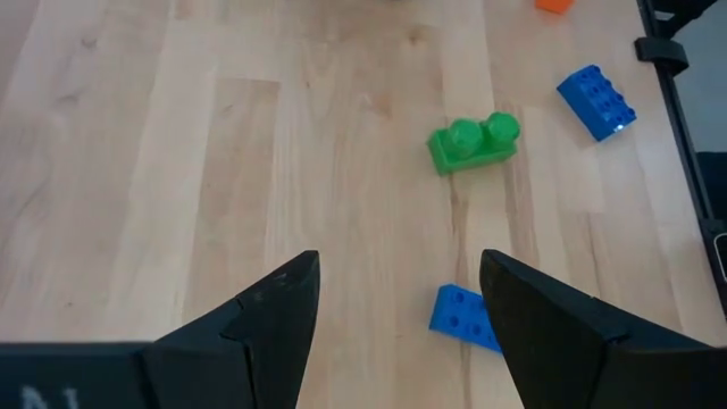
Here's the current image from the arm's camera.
Question: I'd like the distance from the camera to pixel column 476, row 119. Use centimeters.
Answer: approx. 31.8 cm

Question: Give the depth of the blue brick seen at column 464, row 317 relative to the camera. Use centimeters.
Answer: approx. 24.5 cm

Question: Does pixel column 535, row 83 or the green brick seen at column 474, row 141 sit farther from the camera?
Answer: pixel column 535, row 83

Question: distance from the blue brick seen at column 464, row 317 to the green brick seen at column 474, row 141? Use centimeters.
Answer: approx. 12.6 cm

Question: What's the camera depth reading for pixel column 40, row 76? Use centimeters.
Answer: approx. 26.7 cm

Question: Which is nearer to us in this shot, pixel column 492, row 247 or pixel column 709, row 182?
Answer: pixel column 492, row 247

Question: For this image, is pixel column 167, row 43 less than 20 cm away from the camera? Yes or no?
Answer: no

